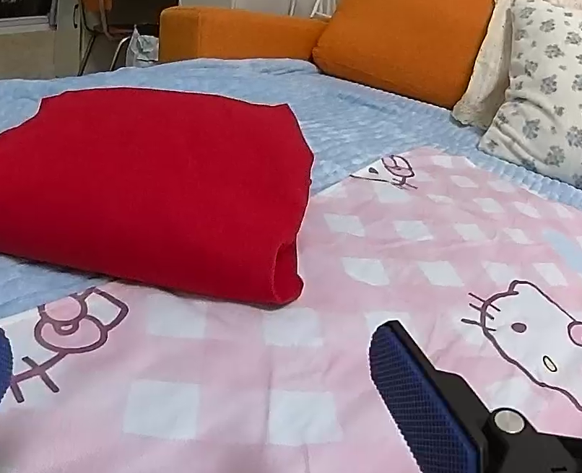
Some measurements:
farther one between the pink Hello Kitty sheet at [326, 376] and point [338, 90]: Point [338, 90]
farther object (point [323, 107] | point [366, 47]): Point [366, 47]
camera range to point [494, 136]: 76.5 cm
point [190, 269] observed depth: 26.6 cm
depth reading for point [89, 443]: 16.9 cm
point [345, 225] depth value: 40.0 cm
